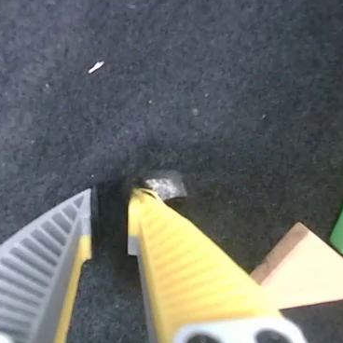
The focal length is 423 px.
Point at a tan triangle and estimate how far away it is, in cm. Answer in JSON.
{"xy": [309, 270], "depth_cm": 12.8}
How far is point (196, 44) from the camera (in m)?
0.115
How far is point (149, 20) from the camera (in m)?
0.112
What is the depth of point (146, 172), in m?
0.124
